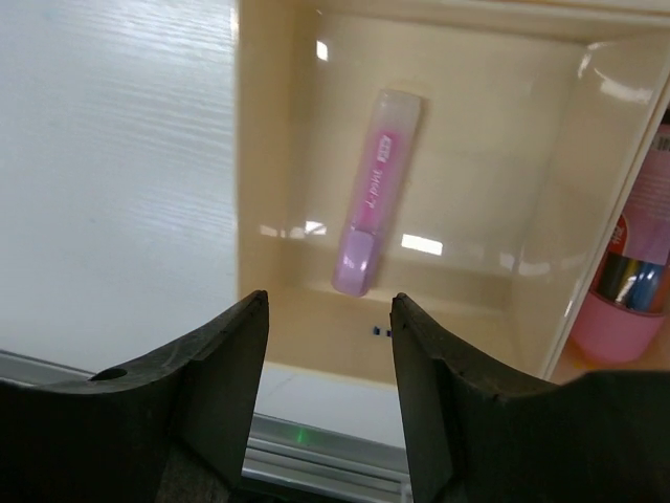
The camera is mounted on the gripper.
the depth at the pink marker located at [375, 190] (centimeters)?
It's roughly 23.0 cm from the lens.

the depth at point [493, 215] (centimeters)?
It's roughly 22.9 cm from the lens.

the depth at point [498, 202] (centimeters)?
It's roughly 22.6 cm from the lens.

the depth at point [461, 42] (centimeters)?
It's roughly 19.7 cm from the lens.

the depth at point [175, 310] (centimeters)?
It's roughly 29.1 cm from the lens.

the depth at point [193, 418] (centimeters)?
It's roughly 7.8 cm from the lens.

